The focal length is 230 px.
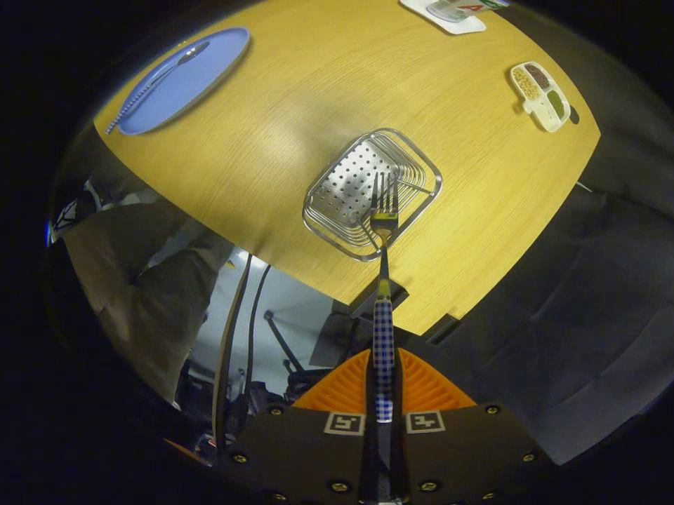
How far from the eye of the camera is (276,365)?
1354 millimetres

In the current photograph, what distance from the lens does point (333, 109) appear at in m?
0.208

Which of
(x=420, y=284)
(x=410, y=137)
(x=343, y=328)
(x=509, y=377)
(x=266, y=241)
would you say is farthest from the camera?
(x=343, y=328)

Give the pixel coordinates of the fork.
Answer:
(384,280)

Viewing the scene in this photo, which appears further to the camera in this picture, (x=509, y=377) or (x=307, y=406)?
(x=509, y=377)

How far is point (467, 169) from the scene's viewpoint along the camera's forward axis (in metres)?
0.243

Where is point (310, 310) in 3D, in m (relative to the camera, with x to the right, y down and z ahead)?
(-0.144, 0.336, 1.125)

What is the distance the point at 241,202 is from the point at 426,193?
0.763 ft

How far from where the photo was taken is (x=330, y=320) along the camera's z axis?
1.156 m

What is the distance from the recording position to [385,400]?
0.094 m

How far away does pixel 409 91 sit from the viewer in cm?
19.3

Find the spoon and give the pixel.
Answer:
[155,81]

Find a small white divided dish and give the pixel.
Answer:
(541,97)

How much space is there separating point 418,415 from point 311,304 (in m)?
1.085

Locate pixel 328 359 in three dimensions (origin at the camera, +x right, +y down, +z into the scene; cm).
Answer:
(-9.3, 79.1, 132.2)

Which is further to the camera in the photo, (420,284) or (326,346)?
(326,346)

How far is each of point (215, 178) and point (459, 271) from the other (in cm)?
38.9

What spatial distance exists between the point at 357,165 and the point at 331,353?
4.387 ft

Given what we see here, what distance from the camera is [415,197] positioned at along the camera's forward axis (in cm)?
26.3

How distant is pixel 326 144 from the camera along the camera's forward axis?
23.0cm

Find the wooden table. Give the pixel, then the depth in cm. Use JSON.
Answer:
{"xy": [325, 91], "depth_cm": 19.5}

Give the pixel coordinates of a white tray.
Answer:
(467,27)

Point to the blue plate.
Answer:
(211, 67)
